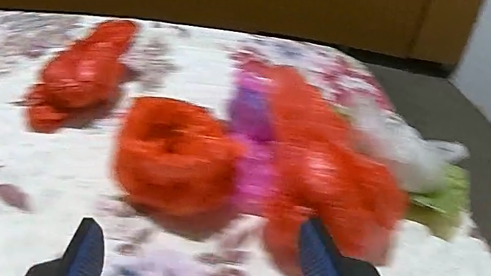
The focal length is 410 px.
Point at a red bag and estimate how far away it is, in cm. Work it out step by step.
Pixel: (177, 156)
Endpoints: (116, 148), (235, 167)
Size in pixels = √((235 − 116)² + (167 − 148)²) = 121 px
True size ≈ 7.2 cm
Depth = focal length × true size ÷ size in pixels = 410 × 7.2 ÷ 121 = 24.4 cm
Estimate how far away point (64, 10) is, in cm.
163.8
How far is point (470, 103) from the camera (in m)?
1.781
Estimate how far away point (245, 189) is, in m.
0.264
